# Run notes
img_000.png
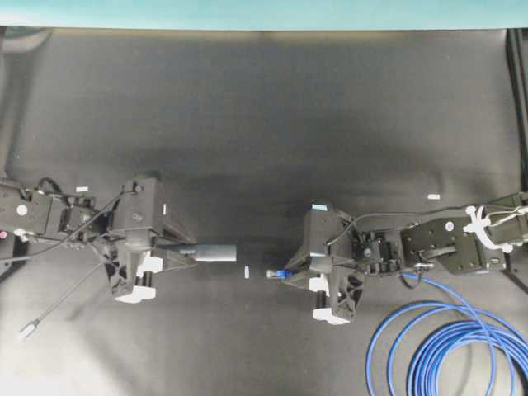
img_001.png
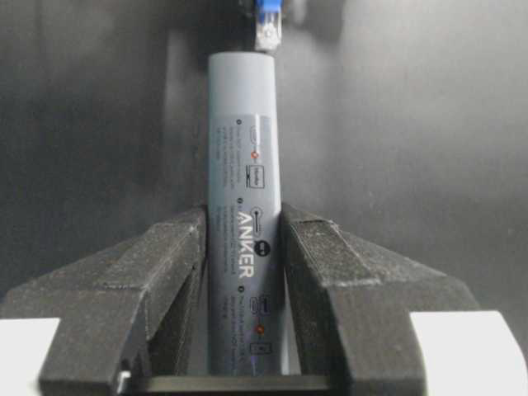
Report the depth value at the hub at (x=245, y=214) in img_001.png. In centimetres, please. 15.0 cm
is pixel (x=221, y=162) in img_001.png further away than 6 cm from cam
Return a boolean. true
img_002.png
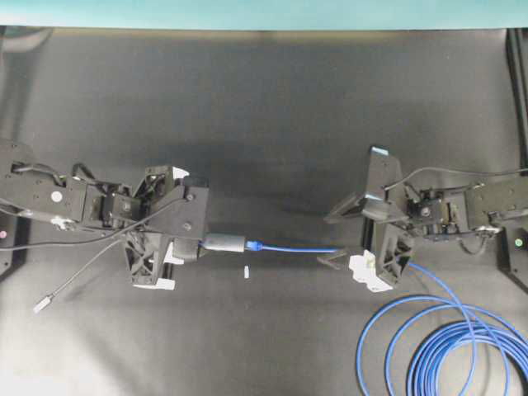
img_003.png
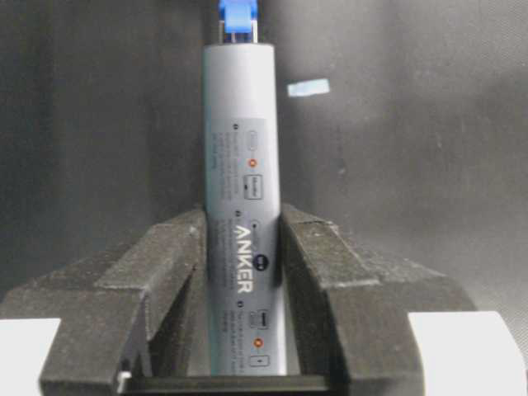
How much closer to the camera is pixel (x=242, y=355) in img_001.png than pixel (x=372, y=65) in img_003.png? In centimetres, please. 7.0 cm
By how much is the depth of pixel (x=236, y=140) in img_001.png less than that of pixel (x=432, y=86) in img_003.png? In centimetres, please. 5.7 cm
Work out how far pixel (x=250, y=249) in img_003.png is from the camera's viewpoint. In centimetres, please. 15.0 cm
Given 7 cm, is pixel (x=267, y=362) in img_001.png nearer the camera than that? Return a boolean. false
